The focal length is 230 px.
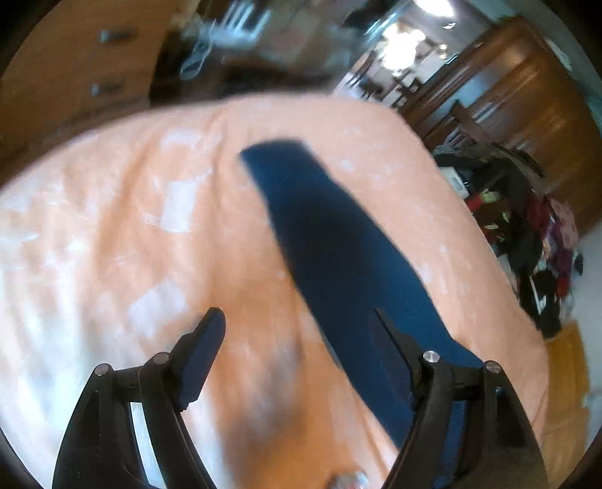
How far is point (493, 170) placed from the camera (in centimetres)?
107.5

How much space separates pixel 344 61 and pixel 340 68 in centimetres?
9.2

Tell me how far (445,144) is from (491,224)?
0.736 m

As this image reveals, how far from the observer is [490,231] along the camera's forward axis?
1327mm

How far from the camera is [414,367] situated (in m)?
0.069

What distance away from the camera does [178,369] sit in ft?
0.214

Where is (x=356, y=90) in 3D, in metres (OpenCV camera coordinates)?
(0.692, -1.995, 2.327)

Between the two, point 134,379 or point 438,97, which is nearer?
point 134,379

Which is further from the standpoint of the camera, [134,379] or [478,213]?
[478,213]

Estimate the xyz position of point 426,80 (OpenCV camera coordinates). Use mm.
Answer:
(1170, -1582, 1489)

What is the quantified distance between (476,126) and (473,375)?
209.1 centimetres

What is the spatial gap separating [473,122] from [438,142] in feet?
1.276

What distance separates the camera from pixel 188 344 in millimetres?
80

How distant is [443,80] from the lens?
4.093ft

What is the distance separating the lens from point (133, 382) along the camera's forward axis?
5.7cm

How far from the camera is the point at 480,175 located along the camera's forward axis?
45.97 inches

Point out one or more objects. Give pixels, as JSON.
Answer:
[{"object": "bedspread", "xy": [113, 226]}, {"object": "garment", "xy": [331, 241]}]
